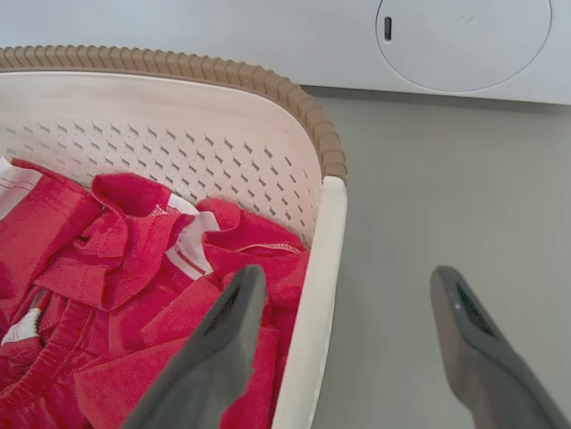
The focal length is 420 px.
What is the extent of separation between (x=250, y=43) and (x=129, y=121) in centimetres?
10.2

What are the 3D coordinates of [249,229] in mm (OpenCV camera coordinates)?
(-19, 9, 232)

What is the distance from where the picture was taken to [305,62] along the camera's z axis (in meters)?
0.28

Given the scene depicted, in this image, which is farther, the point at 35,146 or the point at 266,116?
the point at 35,146

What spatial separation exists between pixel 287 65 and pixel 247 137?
0.373 feet

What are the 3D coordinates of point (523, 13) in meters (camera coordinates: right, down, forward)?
(0.124, -0.106, 0.209)

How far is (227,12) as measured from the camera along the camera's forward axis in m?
0.27

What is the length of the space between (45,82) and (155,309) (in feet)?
0.41

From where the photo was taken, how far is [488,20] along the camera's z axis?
0.714ft

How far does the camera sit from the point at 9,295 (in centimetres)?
25.5

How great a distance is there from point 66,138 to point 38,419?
6.00 inches

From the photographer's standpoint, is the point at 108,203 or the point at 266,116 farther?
the point at 108,203

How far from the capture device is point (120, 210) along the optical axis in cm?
25.2

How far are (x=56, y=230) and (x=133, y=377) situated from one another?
0.12 meters

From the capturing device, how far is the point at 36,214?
0.27 metres

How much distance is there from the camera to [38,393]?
0.725ft

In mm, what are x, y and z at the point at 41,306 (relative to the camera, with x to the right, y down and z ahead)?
(-133, 51, 242)

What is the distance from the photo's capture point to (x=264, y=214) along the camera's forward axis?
0.24m

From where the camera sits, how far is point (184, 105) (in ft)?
0.66

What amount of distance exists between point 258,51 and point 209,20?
0.114 ft
